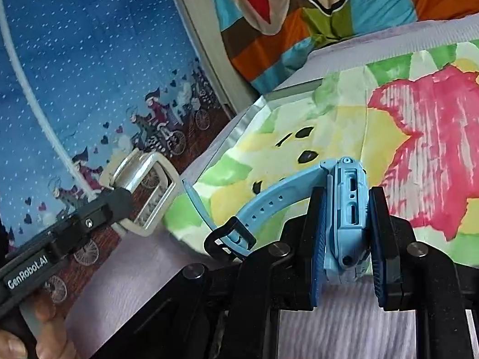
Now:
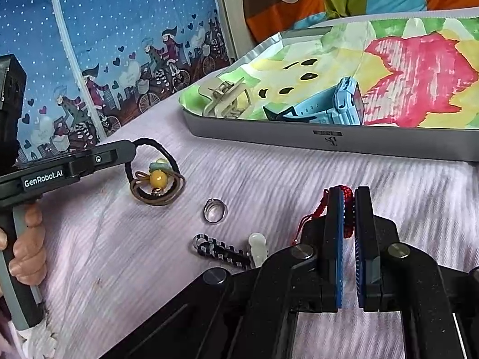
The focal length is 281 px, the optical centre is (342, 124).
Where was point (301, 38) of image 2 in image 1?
[289, 98]
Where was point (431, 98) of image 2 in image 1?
[467, 172]
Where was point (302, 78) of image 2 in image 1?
[300, 160]
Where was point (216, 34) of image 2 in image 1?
[202, 84]
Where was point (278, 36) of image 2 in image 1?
[262, 99]
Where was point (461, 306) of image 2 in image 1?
on the gripper
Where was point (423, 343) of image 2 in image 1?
on the gripper
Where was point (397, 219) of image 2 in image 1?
out of view
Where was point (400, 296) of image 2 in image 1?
on the gripper
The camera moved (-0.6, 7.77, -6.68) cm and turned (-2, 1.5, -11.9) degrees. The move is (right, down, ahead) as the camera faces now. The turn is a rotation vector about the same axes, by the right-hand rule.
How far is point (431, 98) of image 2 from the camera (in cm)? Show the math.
Match in image 1: (467, 172)
Lens distortion: too large to triangulate
Depth by eye ≈ 27.7 cm
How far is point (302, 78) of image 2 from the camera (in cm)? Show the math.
Match in image 1: (300, 160)
Lens distortion: small
Corrected for the turn = (300, 160) rotated by (2, -1.5, 11.9) degrees = (287, 140)
Parallax in y = 140 - 78 = 62 px
Pixels from centre = 140 - 124 = 16 px
Depth = (focal length * move down - pixels from centre * move ahead) / parallax = (281 * 7.77 - 16 * (-6.68)) / 62 = (2183.37 - (-106.88)) / 62 = 2290.25 / 62 = 36.9 cm
